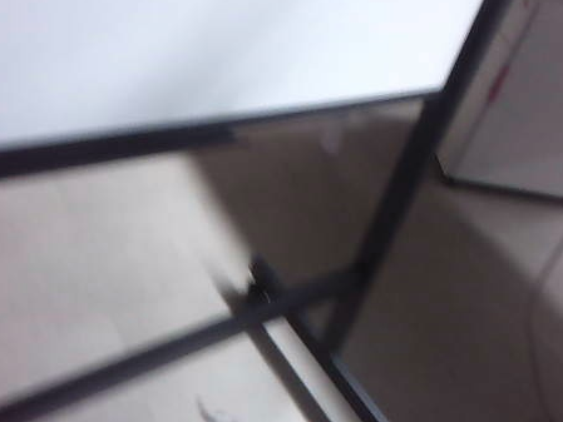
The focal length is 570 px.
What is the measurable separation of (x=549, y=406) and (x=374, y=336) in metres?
0.42

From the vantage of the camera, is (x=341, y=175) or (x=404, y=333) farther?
(x=341, y=175)

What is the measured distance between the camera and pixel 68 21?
1.315 feet

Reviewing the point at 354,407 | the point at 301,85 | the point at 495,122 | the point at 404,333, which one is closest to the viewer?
the point at 301,85

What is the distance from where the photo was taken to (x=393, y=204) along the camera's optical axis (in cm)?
87.0

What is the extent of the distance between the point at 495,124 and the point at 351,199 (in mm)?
482

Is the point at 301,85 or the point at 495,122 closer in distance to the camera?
the point at 301,85

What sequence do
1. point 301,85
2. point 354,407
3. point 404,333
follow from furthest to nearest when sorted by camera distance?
point 404,333
point 354,407
point 301,85

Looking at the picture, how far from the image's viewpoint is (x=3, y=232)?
1354mm

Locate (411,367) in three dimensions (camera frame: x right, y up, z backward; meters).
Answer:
(0.292, -0.351, -1.258)

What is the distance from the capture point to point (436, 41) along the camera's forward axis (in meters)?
0.66

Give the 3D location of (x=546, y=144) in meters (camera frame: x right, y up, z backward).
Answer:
(0.812, 0.204, -1.734)

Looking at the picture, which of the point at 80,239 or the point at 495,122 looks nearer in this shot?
the point at 80,239

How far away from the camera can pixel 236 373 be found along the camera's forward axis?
1153 mm

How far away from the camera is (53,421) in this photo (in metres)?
1.01

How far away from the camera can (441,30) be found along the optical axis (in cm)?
64.7

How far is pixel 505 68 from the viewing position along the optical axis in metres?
1.55

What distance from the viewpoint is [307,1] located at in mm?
510

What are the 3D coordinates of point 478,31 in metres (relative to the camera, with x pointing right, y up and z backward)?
(0.234, 0.213, -0.678)

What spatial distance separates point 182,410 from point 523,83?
124.2 centimetres

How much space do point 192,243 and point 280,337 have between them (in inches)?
14.04

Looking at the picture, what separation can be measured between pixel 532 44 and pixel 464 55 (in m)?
0.95

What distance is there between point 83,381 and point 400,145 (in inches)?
59.18
